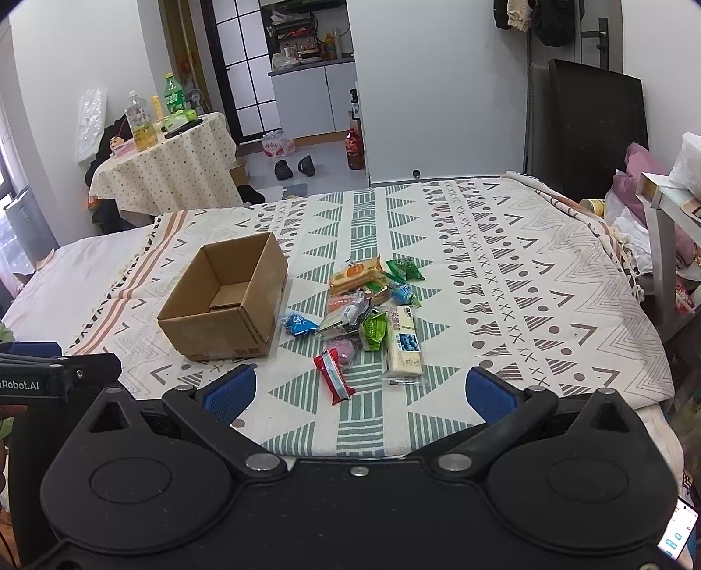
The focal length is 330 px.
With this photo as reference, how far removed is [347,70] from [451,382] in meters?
2.746

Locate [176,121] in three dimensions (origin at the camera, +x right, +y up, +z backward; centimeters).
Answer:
(-64.4, 58.6, -90.9)

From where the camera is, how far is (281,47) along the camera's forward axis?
96.74 inches

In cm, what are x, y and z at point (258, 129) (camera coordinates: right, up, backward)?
(-109.4, 171.6, -312.2)

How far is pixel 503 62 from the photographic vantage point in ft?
4.166

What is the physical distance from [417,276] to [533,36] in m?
1.554

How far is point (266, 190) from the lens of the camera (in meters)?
2.082

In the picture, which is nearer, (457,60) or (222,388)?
(222,388)

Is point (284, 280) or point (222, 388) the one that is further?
point (284, 280)

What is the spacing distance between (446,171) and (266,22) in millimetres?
2439

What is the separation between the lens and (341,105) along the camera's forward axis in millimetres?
2526

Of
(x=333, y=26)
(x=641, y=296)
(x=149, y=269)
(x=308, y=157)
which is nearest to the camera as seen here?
(x=641, y=296)

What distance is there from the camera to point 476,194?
745 millimetres

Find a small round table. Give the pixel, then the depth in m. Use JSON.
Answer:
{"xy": [175, 167], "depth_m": 0.930}

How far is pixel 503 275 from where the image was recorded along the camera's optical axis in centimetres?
52.4

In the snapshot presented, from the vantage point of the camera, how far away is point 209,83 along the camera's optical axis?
8.824 ft

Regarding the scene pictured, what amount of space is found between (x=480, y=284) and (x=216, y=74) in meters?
3.519

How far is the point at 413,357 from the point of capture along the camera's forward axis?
405mm

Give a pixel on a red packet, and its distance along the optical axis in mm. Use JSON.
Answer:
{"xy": [334, 378], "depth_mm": 394}
